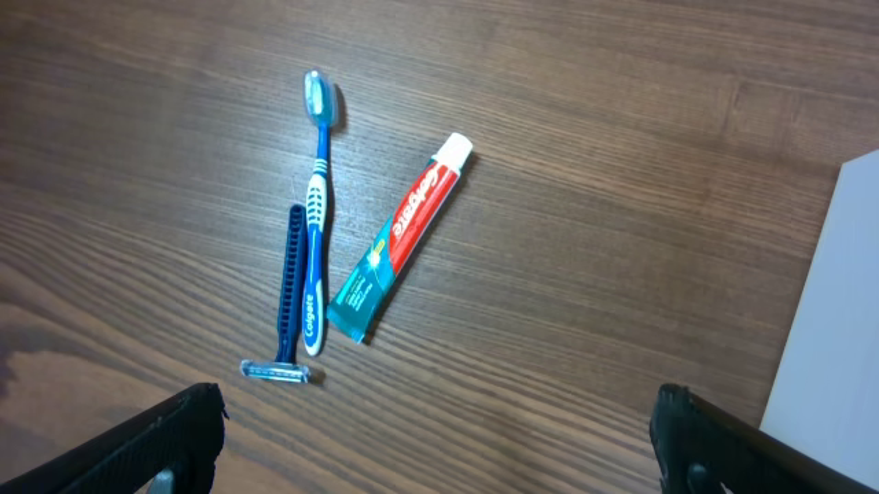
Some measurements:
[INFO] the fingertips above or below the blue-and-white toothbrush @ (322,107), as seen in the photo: below
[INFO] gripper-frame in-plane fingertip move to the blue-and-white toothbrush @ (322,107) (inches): 3.1 left, 1.0 up
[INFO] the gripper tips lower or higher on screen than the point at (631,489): higher
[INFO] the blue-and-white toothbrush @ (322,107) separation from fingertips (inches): 9.9
